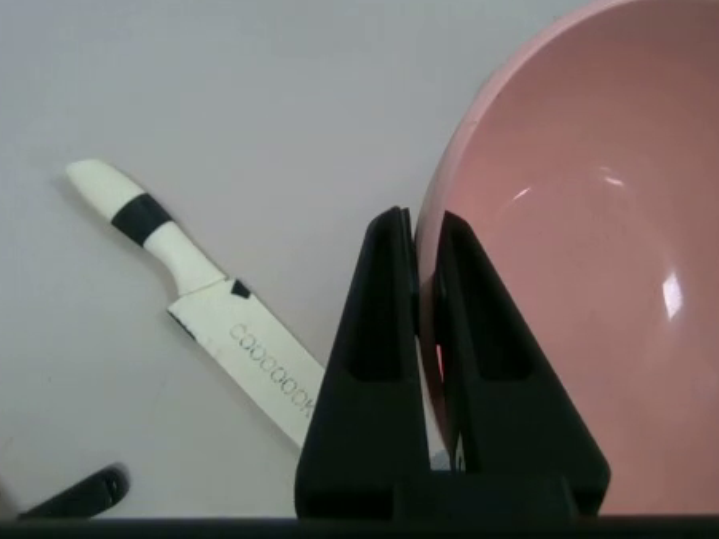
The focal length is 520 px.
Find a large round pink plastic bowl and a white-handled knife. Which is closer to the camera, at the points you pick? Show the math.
Large round pink plastic bowl: at (665, 174), depth ~ 15.5 cm
White-handled knife: at (219, 313), depth ~ 31.8 cm
Depths: 15.5 < 31.8
Closer: large round pink plastic bowl
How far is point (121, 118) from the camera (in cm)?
37.3
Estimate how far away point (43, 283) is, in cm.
31.3
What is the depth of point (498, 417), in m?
0.071
